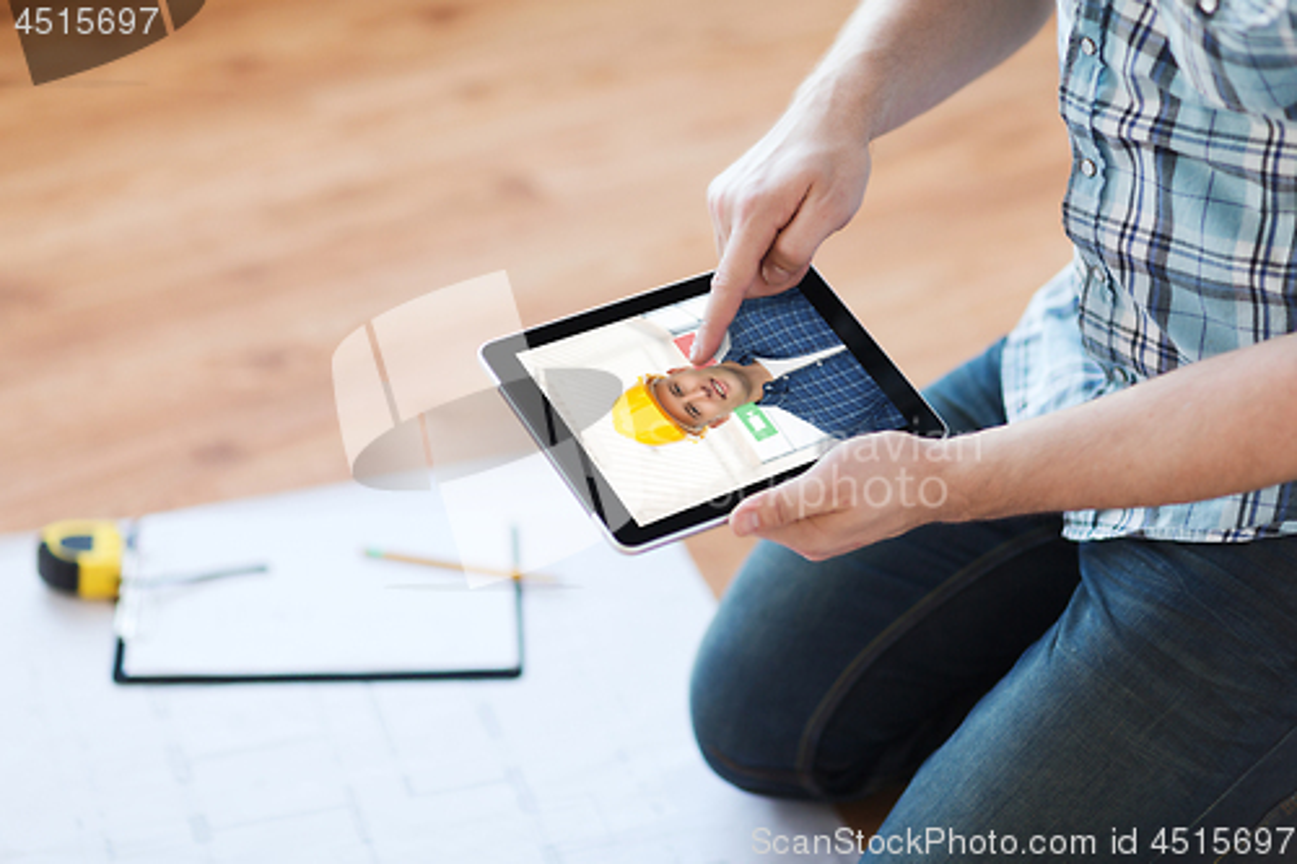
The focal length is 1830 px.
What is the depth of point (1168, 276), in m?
1.118
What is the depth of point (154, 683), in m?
1.382
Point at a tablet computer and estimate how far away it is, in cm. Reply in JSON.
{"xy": [688, 411], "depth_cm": 116.9}
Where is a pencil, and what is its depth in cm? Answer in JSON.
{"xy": [452, 566], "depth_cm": 147.5}
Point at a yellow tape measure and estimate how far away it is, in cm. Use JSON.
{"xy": [81, 559], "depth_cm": 142.0}
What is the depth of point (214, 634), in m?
1.413
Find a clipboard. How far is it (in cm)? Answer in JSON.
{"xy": [309, 592], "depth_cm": 144.9}
